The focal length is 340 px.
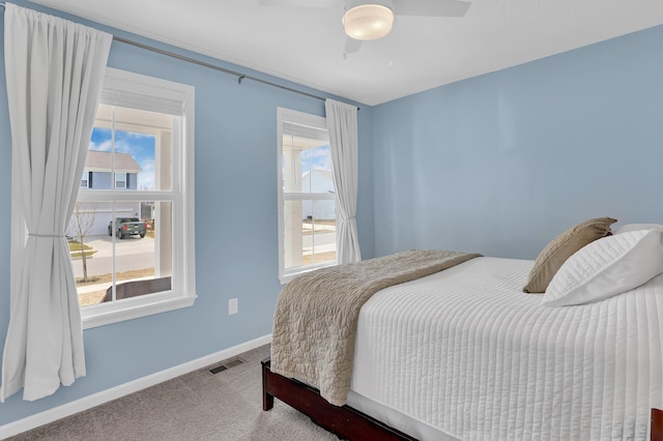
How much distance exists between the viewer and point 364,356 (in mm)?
1537

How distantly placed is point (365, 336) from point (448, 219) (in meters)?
2.37

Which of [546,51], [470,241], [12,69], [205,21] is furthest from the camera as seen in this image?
[470,241]

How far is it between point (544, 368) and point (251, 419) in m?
1.59

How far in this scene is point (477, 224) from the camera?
3.38 m

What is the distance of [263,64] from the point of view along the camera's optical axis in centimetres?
296

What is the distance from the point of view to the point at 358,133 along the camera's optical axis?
4.11 m

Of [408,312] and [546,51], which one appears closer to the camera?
[408,312]

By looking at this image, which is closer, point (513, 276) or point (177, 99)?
point (513, 276)

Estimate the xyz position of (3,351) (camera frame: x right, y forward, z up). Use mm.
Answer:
(-1771, 1863, -708)

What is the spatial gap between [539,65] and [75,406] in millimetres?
4212

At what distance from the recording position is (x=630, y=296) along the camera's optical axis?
1171mm

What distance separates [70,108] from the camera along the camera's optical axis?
6.60 feet

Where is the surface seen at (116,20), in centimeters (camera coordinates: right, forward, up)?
(-137, 221, 128)

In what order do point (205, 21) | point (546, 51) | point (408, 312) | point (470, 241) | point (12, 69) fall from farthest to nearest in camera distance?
point (470, 241) > point (546, 51) > point (205, 21) > point (12, 69) > point (408, 312)

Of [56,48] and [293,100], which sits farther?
[293,100]

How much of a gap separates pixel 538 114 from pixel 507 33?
0.82 meters

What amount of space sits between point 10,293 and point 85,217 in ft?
1.91

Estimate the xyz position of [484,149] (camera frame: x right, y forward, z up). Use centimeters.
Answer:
(146, 331, 68)

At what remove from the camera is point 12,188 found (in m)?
1.91

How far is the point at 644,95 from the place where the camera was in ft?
8.16

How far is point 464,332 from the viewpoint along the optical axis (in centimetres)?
127

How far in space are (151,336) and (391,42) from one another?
9.03 ft
